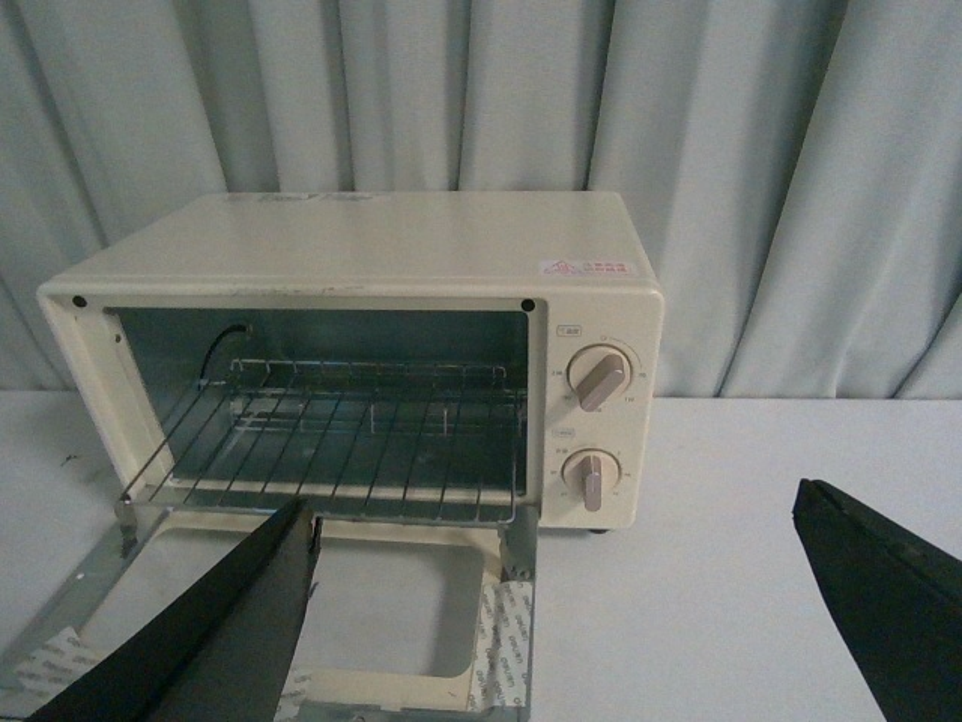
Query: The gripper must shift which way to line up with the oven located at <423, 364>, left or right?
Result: left
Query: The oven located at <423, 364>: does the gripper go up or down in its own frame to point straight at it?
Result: down
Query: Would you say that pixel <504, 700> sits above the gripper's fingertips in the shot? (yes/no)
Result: no
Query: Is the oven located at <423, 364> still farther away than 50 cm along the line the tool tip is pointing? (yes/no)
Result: no
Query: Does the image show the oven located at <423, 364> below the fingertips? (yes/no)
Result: no
